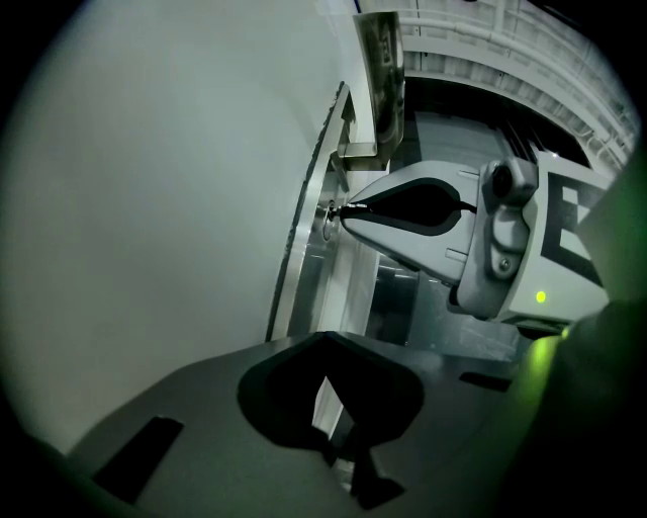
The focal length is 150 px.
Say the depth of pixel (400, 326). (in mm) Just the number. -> 480
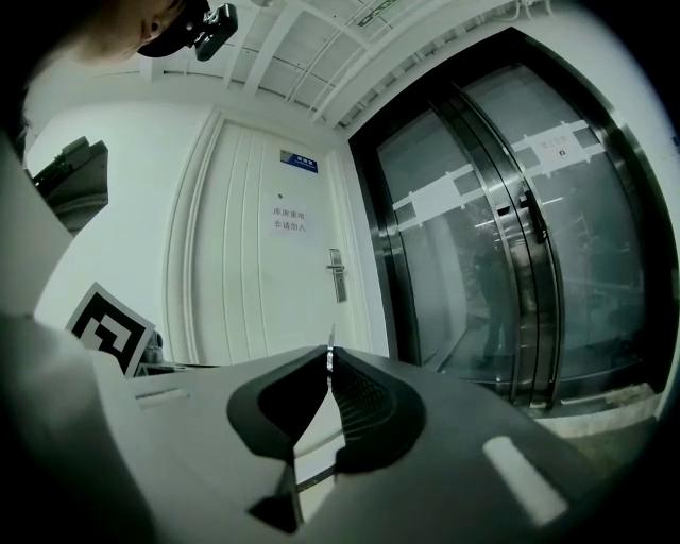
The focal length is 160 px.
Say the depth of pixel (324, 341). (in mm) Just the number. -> 825
